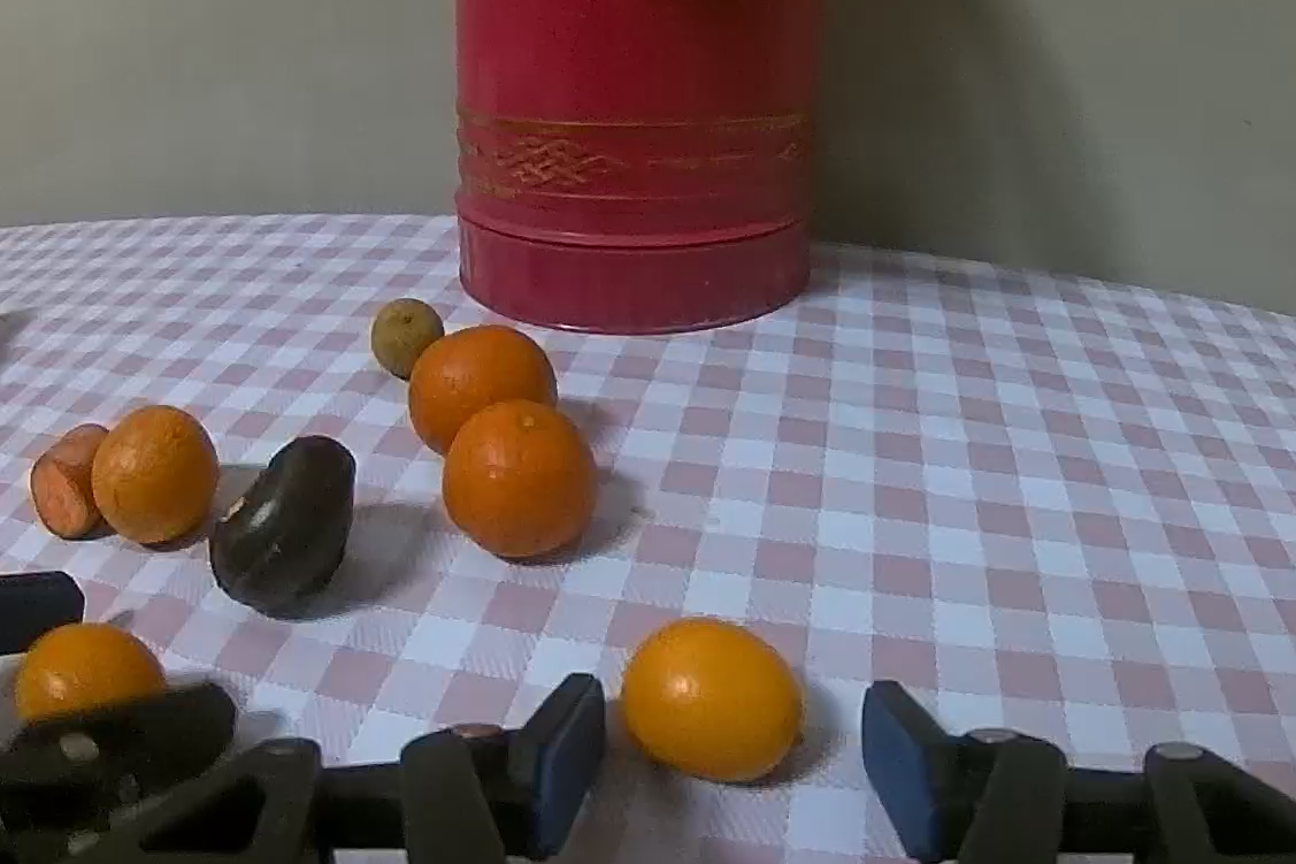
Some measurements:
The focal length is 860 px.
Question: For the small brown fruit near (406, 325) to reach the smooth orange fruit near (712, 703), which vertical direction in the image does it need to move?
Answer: Down.

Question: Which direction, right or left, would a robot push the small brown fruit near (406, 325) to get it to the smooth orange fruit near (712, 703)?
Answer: Right.

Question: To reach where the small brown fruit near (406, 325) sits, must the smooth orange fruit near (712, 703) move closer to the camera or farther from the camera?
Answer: Farther.

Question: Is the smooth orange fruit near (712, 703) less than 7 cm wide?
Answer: Yes.

